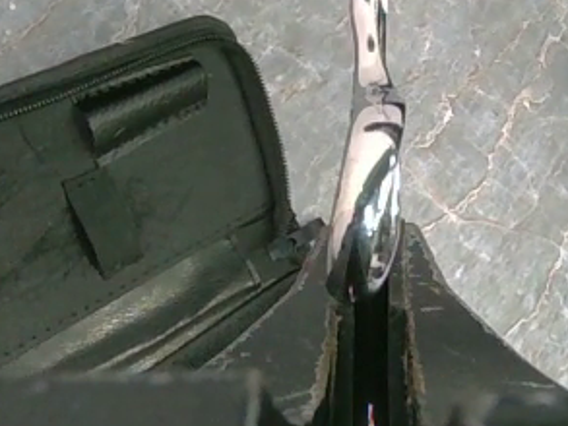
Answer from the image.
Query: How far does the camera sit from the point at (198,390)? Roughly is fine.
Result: 36 millimetres
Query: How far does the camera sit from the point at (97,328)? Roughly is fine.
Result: 309 millimetres
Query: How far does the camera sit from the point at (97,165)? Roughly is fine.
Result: 302 millimetres
